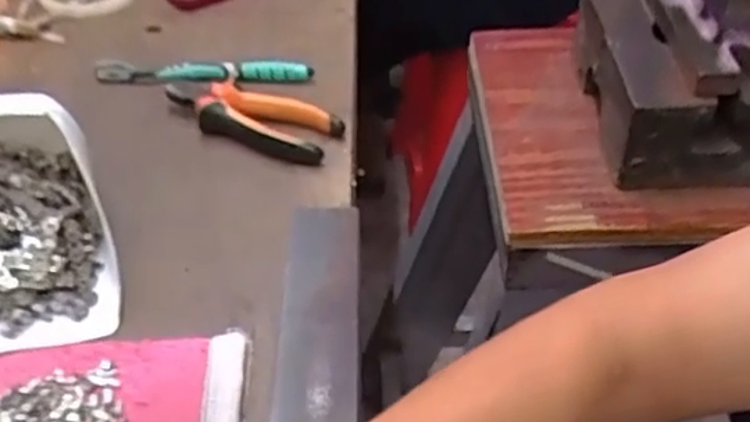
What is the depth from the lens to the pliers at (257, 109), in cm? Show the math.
Edge pixels: (174, 85), (332, 137)
Real span across the view ~ 13.4 cm
Apparent span = sqrt((332 - 174)**2 + (137 - 85)**2) = 166 px
Focal length ~ 820 px
Depth = focal length * real span / apparent span = 820 * 13.4 / 166 = 66.2 cm
